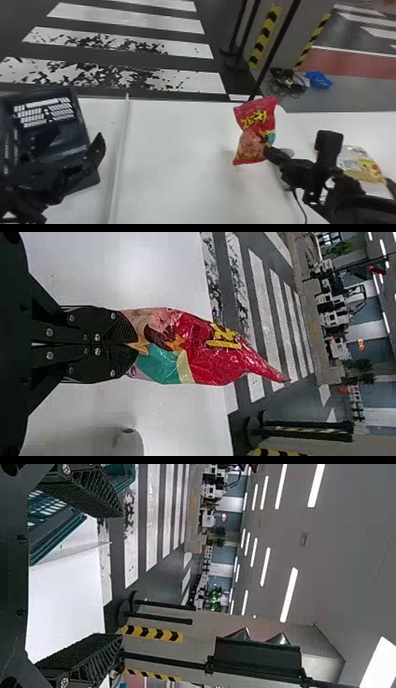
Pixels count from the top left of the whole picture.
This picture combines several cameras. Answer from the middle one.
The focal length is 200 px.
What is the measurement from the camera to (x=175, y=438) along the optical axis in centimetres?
39.5

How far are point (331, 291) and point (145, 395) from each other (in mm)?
9984

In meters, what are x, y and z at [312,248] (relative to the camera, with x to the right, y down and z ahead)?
(4.722, -4.035, 8.541)

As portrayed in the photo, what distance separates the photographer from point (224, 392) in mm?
1913

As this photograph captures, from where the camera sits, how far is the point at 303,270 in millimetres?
6291

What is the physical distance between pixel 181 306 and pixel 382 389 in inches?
572.92

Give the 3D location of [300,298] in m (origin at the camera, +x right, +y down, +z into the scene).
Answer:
(2.949, -1.312, 5.954)

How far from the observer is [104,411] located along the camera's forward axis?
302mm

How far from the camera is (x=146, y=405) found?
1.179 ft

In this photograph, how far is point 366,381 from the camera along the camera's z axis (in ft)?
36.760

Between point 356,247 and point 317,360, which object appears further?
point 356,247

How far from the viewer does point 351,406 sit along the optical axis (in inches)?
437.62

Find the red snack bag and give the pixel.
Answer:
[206,353]

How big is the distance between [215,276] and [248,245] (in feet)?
4.719

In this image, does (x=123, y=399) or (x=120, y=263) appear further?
(x=120, y=263)

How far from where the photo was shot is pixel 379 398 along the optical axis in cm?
1093.8

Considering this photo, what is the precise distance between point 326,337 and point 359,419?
682.3cm

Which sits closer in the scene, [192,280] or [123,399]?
[123,399]
